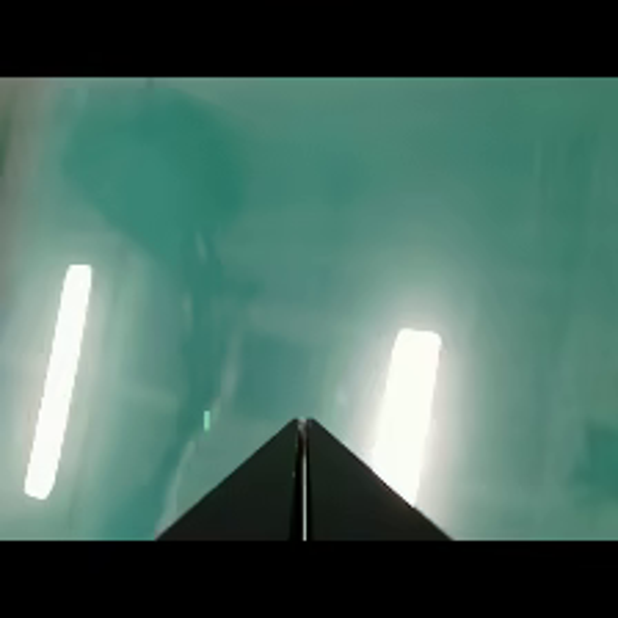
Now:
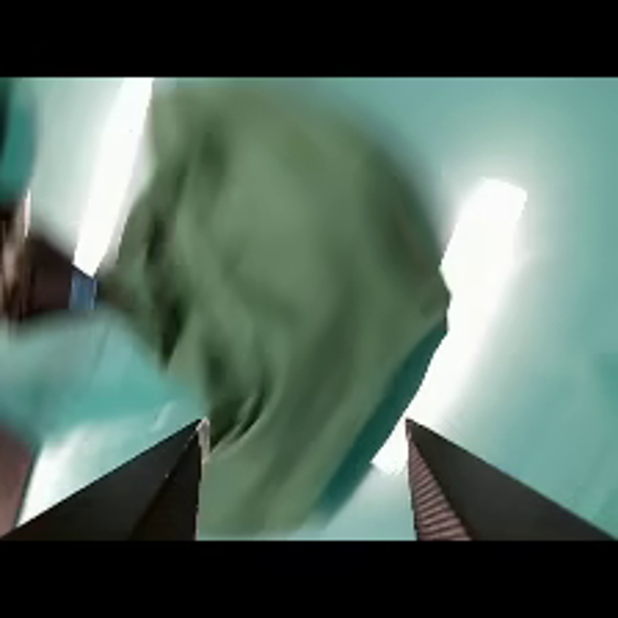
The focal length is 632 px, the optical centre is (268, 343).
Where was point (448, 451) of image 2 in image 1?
on the gripper
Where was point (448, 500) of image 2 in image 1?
on the gripper
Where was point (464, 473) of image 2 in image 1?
on the gripper
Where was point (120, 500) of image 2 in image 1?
on the gripper
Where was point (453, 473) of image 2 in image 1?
on the gripper
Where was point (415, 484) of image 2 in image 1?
on the gripper
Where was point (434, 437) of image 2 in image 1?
on the gripper
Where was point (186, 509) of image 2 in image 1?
on the gripper
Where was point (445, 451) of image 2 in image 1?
on the gripper
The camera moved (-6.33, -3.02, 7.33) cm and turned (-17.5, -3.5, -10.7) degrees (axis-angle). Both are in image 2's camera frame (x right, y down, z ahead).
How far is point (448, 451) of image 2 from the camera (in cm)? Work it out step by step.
Match in image 1: it moves with the camera, so can't triangulate
Estimated depth ~ 14.2 cm
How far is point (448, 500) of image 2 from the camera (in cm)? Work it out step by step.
Match in image 1: it moves with the camera, so can't triangulate
Estimated depth ~ 13.0 cm
